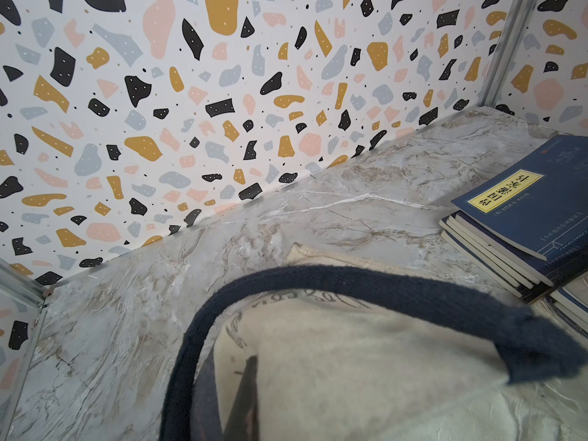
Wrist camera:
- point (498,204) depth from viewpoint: 39.9 centimeters
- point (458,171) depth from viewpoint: 54.7 centimeters
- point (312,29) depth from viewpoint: 46.2 centimeters
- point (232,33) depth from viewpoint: 41.0 centimeters
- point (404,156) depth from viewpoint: 60.5 centimeters
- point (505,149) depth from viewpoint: 57.3 centimeters
